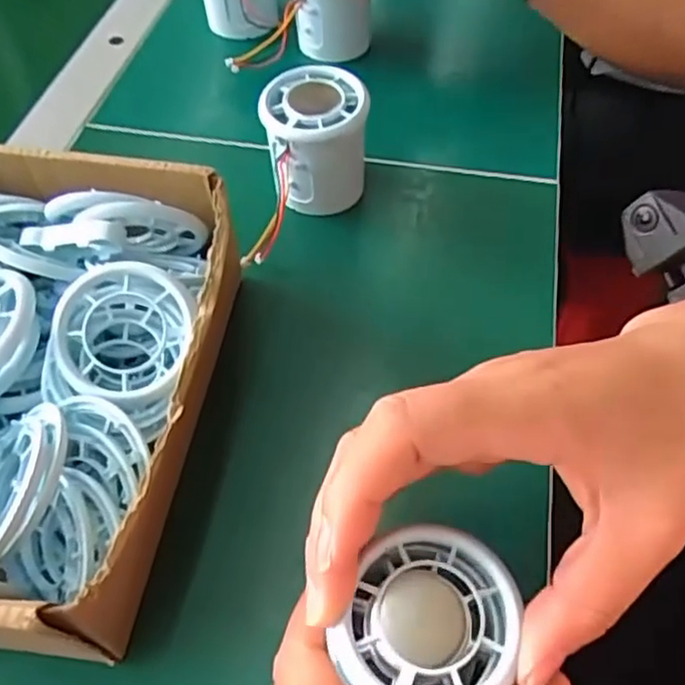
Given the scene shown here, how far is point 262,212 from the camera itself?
0.45 meters

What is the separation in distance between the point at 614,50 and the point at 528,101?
2.60 inches

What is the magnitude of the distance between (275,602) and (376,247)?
0.648 ft

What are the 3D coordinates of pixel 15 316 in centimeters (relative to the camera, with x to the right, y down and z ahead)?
(-12.6, -1.0, 26.4)

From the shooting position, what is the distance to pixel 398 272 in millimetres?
367

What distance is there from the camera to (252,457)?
0.31 meters

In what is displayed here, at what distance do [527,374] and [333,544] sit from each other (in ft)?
0.24

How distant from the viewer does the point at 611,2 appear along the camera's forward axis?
1.455ft

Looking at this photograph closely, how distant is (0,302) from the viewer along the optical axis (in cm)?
27.0

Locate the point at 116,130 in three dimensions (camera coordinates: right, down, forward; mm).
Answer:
(-142, -134, 430)

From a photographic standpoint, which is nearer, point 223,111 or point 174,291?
point 174,291

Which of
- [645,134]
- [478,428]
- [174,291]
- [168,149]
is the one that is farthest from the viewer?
[645,134]

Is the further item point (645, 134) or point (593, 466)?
point (645, 134)

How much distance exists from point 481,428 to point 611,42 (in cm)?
39.2

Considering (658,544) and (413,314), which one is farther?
(413,314)

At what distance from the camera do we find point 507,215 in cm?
39.2

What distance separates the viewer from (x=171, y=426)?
22.8 centimetres

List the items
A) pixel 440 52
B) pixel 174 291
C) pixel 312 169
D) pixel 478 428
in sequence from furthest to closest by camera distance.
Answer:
pixel 440 52 > pixel 312 169 > pixel 174 291 > pixel 478 428

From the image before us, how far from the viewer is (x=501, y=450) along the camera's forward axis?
182 millimetres

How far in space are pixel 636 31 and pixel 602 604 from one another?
41.3 centimetres

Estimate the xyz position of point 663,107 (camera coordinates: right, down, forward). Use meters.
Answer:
(0.295, -0.216, 0.603)

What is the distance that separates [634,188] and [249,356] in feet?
1.63

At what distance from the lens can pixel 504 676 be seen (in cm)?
18.6
